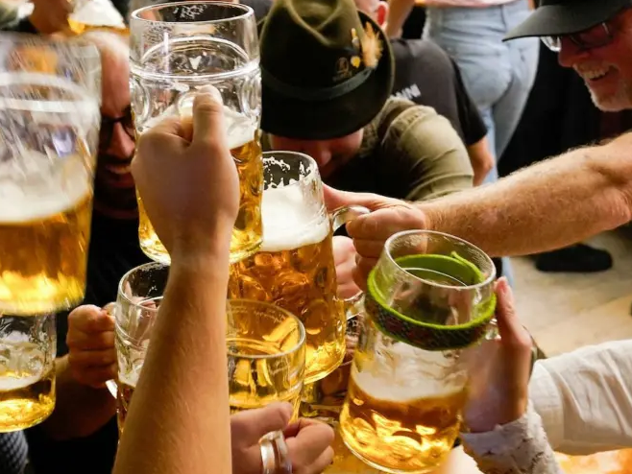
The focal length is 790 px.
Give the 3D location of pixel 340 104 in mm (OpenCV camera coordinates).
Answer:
(47, -261, 1544)

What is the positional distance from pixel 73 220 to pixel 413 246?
329 mm

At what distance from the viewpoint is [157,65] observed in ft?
2.38

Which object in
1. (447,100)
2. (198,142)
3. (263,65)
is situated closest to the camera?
(198,142)

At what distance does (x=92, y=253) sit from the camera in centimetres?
162

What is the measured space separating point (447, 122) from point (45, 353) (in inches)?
46.8

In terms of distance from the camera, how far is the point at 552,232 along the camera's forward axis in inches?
54.6

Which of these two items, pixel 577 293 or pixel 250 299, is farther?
pixel 577 293

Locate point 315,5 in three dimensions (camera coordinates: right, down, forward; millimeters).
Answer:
(-1, -468, 1578)

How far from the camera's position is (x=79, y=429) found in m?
1.19

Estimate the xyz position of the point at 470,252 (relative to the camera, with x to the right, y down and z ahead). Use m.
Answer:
(0.15, 0.02, 0.78)

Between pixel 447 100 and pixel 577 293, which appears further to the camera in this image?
pixel 577 293

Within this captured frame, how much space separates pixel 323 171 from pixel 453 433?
1.00m

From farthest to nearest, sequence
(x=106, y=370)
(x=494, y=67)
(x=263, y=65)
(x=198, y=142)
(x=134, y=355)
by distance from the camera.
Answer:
(x=494, y=67)
(x=263, y=65)
(x=106, y=370)
(x=134, y=355)
(x=198, y=142)

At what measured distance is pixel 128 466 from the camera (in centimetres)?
55

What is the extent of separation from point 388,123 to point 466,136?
0.50 metres

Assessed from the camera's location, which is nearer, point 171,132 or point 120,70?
point 171,132

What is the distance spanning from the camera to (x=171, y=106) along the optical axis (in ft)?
2.36

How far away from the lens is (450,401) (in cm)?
78

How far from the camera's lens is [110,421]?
128 cm

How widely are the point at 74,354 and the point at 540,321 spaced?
239cm

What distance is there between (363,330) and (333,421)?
184 mm

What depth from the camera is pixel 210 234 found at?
1.93 ft
